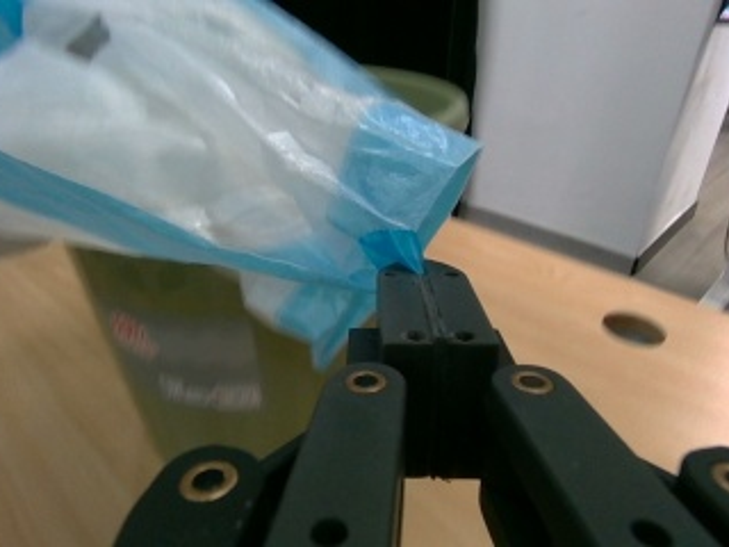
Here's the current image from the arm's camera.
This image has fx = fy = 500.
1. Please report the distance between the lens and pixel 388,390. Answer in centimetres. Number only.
6.6
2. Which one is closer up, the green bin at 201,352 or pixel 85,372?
green bin at 201,352
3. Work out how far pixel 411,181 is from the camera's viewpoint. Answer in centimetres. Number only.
15.7
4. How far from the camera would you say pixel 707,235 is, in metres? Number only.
1.991
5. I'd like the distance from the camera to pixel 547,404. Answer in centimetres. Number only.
6.4
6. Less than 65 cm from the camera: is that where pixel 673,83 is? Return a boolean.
false
